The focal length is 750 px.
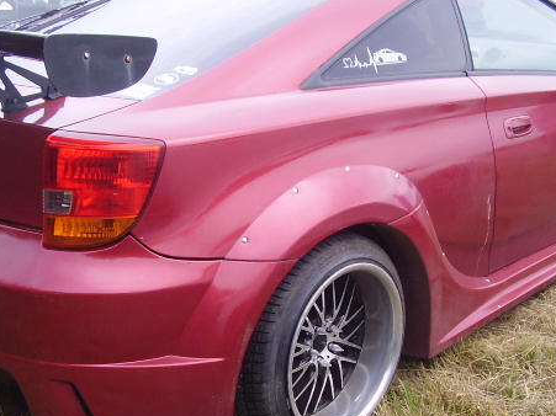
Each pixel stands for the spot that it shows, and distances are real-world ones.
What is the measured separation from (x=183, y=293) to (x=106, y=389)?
0.96 feet

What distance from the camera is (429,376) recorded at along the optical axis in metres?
2.51

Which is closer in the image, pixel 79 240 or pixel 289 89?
pixel 79 240

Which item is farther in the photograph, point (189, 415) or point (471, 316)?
point (471, 316)

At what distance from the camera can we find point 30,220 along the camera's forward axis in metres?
1.79

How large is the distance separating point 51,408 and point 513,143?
173 cm

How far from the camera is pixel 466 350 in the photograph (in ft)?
8.85

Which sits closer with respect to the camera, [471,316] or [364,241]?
[364,241]

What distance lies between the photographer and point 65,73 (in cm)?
168

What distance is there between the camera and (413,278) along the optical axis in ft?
7.69

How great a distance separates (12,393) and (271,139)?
1.17 meters

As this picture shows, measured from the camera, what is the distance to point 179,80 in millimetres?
1947

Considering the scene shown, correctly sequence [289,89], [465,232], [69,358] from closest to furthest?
[69,358]
[289,89]
[465,232]

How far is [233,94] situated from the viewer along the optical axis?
1940mm

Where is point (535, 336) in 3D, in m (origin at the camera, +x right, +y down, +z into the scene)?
(0.96, 0.48, 2.79)

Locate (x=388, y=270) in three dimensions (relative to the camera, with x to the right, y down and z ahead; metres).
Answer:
(0.33, 0.18, 2.22)

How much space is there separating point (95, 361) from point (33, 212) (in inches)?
15.1

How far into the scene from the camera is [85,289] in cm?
167

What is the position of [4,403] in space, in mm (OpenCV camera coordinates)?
(-854, 610, 2318)

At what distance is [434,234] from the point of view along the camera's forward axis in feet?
7.60

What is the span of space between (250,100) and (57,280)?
666 mm

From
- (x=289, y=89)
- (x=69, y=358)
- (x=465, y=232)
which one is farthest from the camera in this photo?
(x=465, y=232)

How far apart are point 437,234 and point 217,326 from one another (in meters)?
0.88
